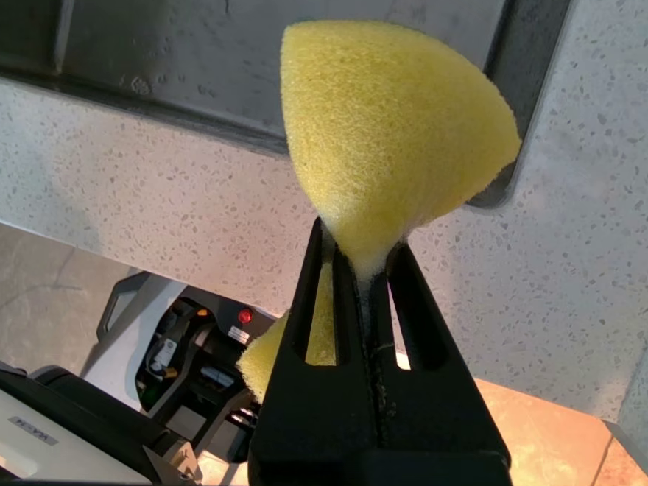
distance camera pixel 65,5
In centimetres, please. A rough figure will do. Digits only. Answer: 51
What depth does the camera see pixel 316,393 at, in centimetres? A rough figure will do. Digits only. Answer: 8
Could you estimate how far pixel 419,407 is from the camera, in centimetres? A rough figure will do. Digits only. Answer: 8
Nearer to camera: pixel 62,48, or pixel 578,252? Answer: pixel 578,252
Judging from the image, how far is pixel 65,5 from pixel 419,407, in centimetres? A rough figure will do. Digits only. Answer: 60
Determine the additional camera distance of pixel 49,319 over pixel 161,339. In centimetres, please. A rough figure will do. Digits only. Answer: 33
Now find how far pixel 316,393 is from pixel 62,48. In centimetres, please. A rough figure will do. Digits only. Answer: 59
